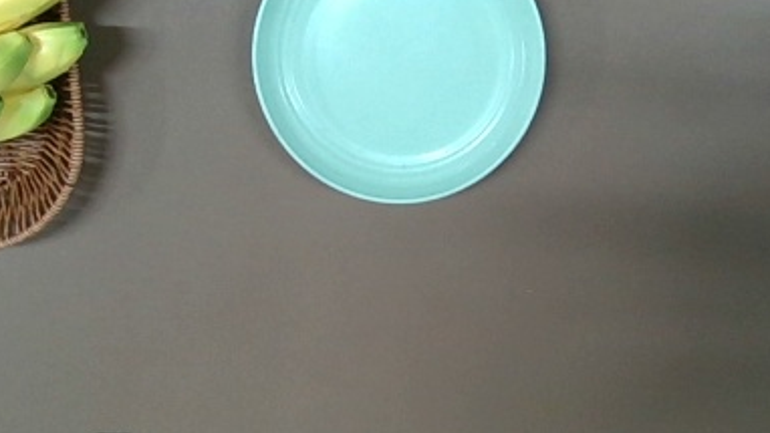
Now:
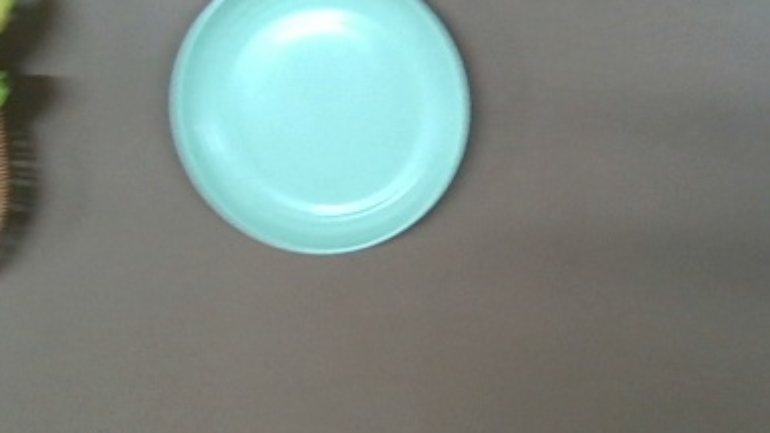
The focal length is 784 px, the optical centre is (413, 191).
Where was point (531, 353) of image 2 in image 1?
[597, 301]
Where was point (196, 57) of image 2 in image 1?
[274, 7]
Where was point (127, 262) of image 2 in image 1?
[200, 213]
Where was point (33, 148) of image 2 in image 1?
[107, 99]
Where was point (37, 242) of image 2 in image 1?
[110, 194]
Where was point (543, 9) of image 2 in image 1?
out of view
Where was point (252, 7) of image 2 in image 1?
out of view
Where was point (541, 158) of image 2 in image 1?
[613, 108]
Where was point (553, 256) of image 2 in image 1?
[622, 206]
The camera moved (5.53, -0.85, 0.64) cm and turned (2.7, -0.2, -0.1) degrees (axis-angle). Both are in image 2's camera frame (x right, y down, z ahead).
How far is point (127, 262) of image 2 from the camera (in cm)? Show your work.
In image 1: (200, 213)
Lens distortion: small
With the camera's turn undone = (200, 213) rotated by (-2.7, 0.2, 0.1) degrees = (202, 250)
Shift in x = 202 - 127 = 75 px
Pixels from centre = 202 - 413 = -211 px
Depth = (focal length * move right - pixels from centre * move ahead) / shift = (784 * 5.53 - (-211) * 0.64) / 75 = (4335.52 - (-135.04)) / 75 = 4470.56 / 75 = 59.6 cm
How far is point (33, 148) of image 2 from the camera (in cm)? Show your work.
In image 1: (107, 99)
Lens distortion: small
With the camera's turn undone = (107, 99) rotated by (-2.7, 0.2, 0.1) degrees = (112, 136)
Shift in x = 112 - 33 = 79 px
Pixels from centre = 112 - 413 = -301 px
Depth = (focal length * move right - pixels from centre * move ahead) / shift = (784 * 5.53 - (-301) * 0.64) / 79 = (4335.52 - (-192.64)) / 79 = 4528.16 / 79 = 57.3 cm
